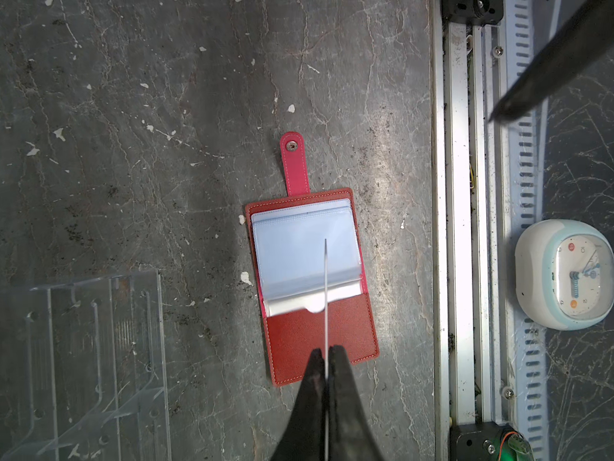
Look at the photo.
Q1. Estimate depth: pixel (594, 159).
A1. 27.7 cm

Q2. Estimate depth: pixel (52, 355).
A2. 24.1 cm

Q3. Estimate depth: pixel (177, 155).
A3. 24.8 cm

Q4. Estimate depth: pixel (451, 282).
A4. 26.9 cm

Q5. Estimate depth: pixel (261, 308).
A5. 24.9 cm

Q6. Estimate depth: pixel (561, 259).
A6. 24.0 cm

